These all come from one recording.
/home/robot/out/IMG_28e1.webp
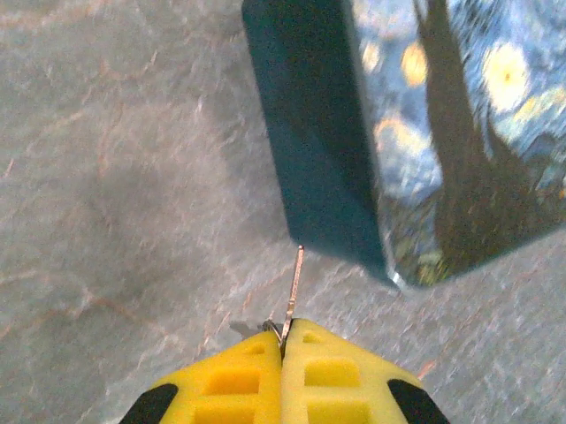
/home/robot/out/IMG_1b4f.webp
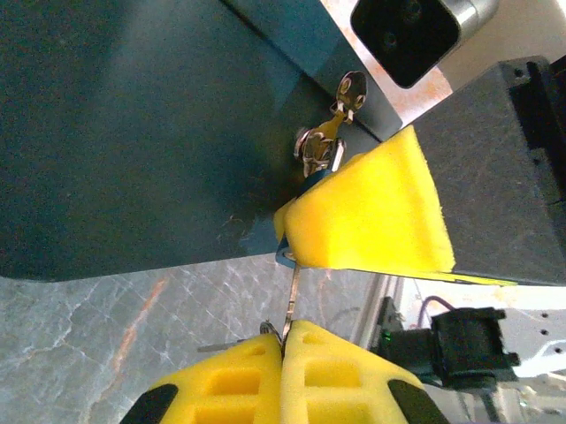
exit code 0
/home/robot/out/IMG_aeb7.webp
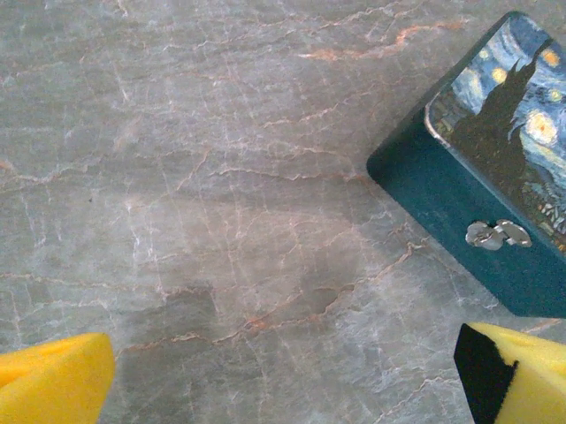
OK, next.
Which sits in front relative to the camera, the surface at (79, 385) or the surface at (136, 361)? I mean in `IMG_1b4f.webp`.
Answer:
the surface at (79, 385)
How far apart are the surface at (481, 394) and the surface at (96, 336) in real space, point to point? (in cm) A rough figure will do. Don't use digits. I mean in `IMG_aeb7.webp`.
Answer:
ten centimetres
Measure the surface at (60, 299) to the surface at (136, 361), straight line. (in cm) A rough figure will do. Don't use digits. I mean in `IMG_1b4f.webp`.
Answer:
five centimetres
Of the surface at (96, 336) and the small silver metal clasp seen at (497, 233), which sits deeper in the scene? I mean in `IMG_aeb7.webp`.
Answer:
the small silver metal clasp seen at (497, 233)
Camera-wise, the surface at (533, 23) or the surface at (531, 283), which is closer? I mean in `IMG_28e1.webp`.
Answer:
the surface at (533, 23)
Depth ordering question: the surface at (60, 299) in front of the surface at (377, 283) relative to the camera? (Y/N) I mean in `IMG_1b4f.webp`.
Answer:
Y
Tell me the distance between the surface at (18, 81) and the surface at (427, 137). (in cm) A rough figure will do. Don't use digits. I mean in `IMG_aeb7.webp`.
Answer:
twenty-five centimetres
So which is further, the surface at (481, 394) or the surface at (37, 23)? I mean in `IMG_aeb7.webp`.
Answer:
the surface at (37, 23)
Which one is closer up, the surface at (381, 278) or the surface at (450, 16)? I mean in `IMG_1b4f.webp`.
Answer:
the surface at (450, 16)
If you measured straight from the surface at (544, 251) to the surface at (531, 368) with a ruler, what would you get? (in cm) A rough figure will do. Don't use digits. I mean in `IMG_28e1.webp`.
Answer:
nine centimetres
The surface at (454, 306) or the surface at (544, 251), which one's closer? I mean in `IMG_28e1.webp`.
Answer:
the surface at (454, 306)
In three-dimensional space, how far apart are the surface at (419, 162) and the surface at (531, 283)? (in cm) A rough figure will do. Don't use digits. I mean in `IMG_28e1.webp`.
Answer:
twenty-one centimetres
